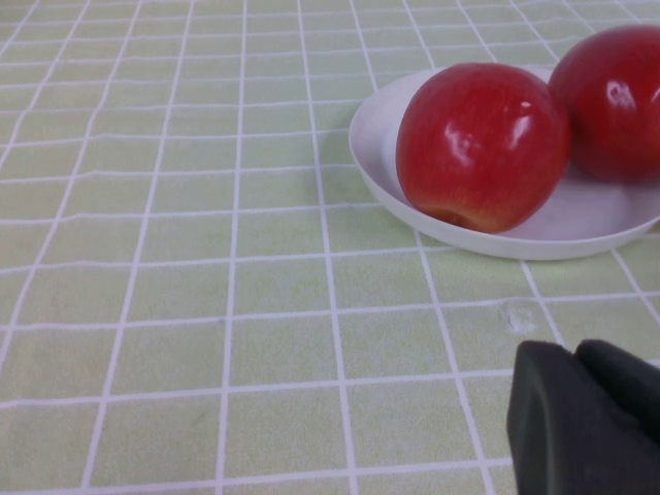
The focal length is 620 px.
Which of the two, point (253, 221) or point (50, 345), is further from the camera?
point (253, 221)

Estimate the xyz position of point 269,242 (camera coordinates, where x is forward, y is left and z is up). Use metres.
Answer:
(0.326, 0.030, 0.007)

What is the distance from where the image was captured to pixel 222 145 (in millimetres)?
396

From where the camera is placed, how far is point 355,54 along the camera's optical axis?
1.615ft

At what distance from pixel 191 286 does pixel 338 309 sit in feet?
0.241

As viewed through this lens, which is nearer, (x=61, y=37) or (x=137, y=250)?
(x=137, y=250)

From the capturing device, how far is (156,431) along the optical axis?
0.800ft

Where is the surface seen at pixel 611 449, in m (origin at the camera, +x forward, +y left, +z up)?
(0.078, -0.036, -0.024)

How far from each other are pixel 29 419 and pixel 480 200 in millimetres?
212

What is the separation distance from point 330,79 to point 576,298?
25.3 centimetres

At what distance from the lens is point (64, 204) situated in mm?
353

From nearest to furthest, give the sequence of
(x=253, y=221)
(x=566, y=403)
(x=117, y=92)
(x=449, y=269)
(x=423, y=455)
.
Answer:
(x=566, y=403) → (x=423, y=455) → (x=449, y=269) → (x=253, y=221) → (x=117, y=92)

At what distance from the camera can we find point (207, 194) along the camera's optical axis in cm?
35.8

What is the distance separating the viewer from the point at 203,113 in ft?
1.400

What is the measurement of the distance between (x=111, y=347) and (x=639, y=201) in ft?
0.911

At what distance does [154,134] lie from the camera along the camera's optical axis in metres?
0.407

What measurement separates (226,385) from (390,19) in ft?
1.297

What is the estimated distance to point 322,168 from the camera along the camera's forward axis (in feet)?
1.232

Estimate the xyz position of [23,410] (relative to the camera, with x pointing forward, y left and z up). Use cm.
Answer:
(25.2, 12.1, -6.2)

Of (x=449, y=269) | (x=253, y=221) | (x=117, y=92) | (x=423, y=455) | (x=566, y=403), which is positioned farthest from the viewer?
(x=117, y=92)

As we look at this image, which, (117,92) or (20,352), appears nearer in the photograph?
(20,352)

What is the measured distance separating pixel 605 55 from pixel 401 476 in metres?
0.230

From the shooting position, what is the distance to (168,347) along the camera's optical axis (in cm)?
27.5
